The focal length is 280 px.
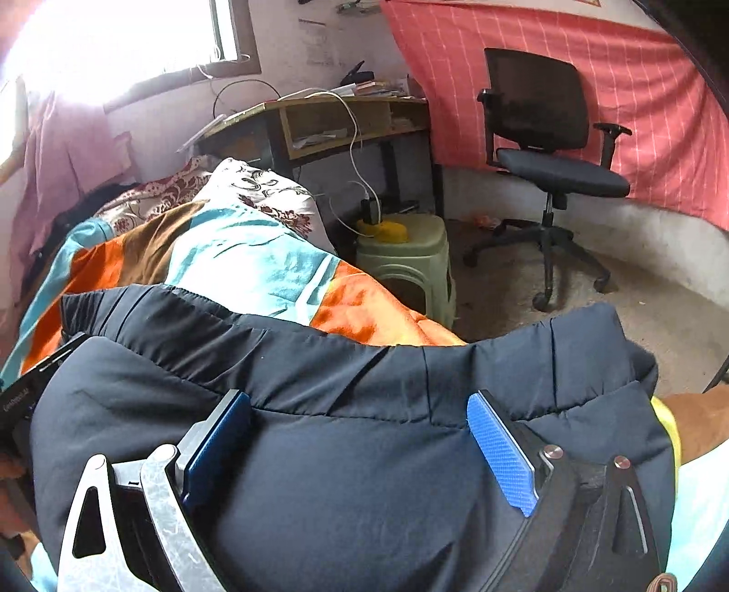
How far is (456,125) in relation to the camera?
1072 millimetres

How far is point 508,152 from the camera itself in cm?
75.3

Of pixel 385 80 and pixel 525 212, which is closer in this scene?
pixel 385 80

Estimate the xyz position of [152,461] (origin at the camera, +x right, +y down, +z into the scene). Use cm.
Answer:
(-6.3, 4.5, 5.9)

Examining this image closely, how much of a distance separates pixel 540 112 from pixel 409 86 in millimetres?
662

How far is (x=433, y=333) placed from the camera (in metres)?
0.26

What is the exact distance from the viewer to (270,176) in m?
0.46

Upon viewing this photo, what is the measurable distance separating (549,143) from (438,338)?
1.18 metres

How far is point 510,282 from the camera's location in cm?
99.9

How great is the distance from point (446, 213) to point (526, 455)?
1.62 meters

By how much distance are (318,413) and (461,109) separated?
1.44 metres

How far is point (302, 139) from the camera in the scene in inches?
22.08

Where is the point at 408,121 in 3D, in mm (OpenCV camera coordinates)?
(196, -803, 946)

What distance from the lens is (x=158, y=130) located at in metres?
0.52

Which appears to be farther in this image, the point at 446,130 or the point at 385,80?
the point at 446,130

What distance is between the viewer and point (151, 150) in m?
0.52

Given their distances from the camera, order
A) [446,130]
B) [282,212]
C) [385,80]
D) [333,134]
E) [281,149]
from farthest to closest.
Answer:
1. [446,130]
2. [385,80]
3. [333,134]
4. [281,149]
5. [282,212]
